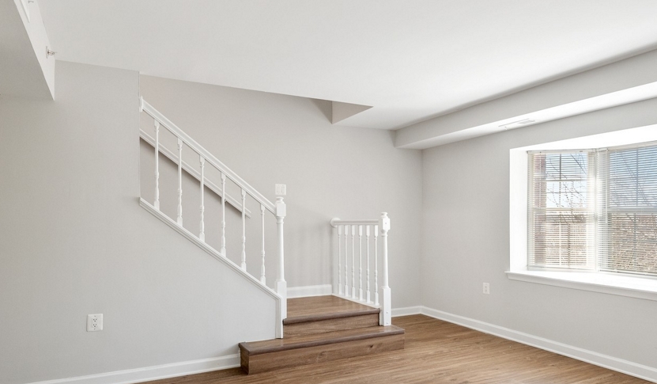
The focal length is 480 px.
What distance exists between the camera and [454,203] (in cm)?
553

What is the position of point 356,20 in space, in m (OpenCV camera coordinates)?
(0.17, -0.98, 2.78)

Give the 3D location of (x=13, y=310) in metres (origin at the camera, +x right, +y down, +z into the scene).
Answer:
(-2.12, 0.81, 3.38)

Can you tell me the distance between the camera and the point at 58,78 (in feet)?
11.7

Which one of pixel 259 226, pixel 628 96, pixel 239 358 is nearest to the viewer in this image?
pixel 628 96

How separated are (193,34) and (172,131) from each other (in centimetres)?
105

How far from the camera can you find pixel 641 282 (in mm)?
3820

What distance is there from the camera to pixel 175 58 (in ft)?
11.6

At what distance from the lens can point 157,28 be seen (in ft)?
9.90

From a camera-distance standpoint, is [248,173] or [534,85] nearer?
[534,85]

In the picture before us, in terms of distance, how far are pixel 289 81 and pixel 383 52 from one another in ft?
3.30

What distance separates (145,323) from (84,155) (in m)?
1.32

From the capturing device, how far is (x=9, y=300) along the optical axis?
3.37 meters

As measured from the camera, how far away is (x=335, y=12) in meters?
2.69

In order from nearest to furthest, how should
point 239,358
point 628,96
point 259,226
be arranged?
1. point 628,96
2. point 239,358
3. point 259,226

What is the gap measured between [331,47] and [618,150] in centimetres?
300

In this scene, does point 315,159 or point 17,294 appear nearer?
point 17,294

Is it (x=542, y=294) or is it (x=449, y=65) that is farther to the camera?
(x=542, y=294)

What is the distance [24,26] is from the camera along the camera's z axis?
2.29 meters

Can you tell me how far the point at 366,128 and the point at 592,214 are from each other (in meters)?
2.72

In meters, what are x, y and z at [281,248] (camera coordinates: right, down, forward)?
(-0.40, 0.51, 4.26)

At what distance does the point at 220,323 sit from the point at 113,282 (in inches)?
34.3

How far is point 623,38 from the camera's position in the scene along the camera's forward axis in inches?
111
